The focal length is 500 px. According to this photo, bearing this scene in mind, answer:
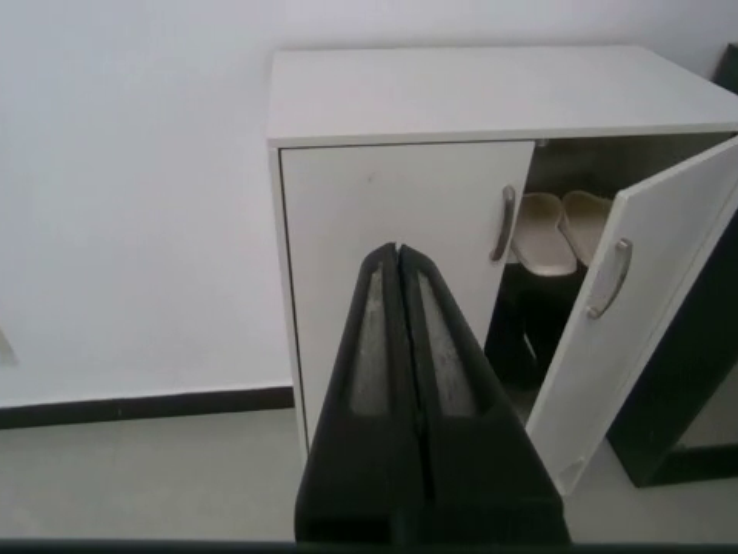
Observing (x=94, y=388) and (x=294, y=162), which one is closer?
(x=294, y=162)

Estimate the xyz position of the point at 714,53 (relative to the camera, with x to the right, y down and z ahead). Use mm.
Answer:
(502, -326, 745)

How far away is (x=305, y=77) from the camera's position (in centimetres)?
56.3

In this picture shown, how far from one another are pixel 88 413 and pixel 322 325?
747mm

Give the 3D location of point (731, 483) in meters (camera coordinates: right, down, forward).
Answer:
(0.753, 0.431, 1.053)

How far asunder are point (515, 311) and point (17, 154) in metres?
0.80

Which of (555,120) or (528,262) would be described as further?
(528,262)

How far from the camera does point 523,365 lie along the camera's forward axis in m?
0.78

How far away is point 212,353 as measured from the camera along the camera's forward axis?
99.4 cm

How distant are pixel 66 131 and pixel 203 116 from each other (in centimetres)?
18.9

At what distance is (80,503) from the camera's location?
0.94 meters

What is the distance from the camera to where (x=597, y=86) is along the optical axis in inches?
22.22

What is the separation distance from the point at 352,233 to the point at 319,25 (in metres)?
0.32

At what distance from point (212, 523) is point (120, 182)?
2.091 feet

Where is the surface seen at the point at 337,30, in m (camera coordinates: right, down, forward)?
(-0.042, -0.320, 0.656)

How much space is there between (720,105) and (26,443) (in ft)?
4.26

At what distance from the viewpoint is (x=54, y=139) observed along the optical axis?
68.8 centimetres

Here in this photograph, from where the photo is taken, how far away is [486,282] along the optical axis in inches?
22.99

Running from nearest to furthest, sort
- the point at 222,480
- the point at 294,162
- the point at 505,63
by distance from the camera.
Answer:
the point at 294,162, the point at 505,63, the point at 222,480

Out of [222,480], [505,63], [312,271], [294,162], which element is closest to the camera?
[294,162]

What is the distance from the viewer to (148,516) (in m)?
0.93

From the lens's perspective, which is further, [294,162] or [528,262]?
[528,262]

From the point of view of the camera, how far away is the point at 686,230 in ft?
1.79
